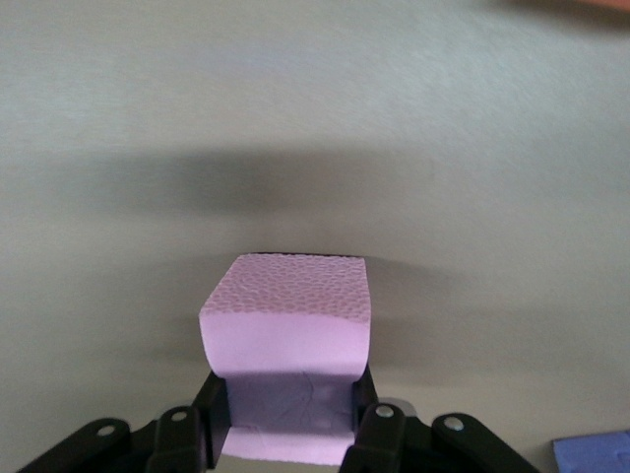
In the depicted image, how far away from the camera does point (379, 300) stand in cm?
19.0

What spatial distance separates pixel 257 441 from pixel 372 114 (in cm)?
14.1

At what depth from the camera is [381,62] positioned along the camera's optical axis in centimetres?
16.1

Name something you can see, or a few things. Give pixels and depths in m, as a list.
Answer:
- pink cube (287, 344): 0.130 m

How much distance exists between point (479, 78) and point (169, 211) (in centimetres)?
15.4

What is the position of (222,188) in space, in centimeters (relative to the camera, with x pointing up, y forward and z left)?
(2.4, 18.2, 4.5)

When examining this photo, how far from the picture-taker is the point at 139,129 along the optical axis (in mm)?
178

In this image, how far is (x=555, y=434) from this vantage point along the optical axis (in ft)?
0.66

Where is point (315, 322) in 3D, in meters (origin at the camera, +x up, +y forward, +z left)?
(-0.028, 0.127, 0.001)

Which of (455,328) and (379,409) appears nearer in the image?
(379,409)

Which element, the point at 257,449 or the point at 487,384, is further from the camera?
the point at 487,384

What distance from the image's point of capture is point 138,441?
0.11 meters

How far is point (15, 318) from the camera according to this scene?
21.4 cm

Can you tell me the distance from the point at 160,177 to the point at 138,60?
0.05m

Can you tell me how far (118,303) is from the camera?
0.20 m

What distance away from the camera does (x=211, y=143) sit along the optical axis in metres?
0.18

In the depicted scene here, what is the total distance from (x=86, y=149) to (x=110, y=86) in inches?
1.30

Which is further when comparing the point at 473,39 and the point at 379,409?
the point at 473,39
